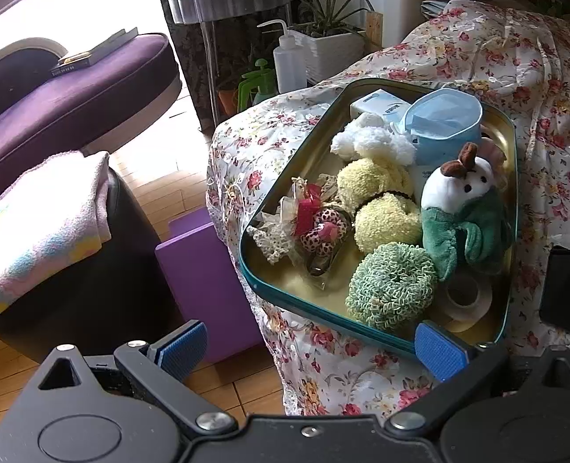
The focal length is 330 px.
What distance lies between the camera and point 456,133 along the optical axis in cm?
22.6

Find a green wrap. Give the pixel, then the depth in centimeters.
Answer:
[462,215], 18.6 centimeters

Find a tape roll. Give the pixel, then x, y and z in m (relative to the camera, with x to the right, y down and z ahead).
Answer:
(469, 299), at (0.130, 0.048, 0.204)

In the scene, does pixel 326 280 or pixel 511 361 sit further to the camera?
pixel 326 280

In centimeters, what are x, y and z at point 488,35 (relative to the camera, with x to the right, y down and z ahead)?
(26.0, -26.4, 31.5)

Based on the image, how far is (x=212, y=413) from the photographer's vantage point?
0.201 ft

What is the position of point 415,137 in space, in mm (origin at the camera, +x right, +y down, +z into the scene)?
(103, -77, 243)

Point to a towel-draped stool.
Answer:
[23,233]

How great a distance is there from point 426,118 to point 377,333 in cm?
17.2

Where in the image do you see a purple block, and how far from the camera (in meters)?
(204,277), 0.521 meters

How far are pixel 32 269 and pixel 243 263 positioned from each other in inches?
12.98

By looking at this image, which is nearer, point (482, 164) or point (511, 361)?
point (511, 361)

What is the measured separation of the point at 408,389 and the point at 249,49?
3.393ft

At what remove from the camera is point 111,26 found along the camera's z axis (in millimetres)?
805

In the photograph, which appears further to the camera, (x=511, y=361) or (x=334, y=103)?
(x=334, y=103)

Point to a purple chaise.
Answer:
[45, 105]

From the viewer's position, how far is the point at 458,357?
87 mm

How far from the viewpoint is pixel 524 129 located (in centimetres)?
31.5

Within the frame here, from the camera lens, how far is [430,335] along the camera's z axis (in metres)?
0.107

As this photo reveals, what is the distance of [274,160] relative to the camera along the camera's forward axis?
1.147ft

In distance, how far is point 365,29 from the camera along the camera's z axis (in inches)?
21.42

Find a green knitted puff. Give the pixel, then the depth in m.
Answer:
(391,286), 0.184 m

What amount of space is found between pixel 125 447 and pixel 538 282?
31.2 cm
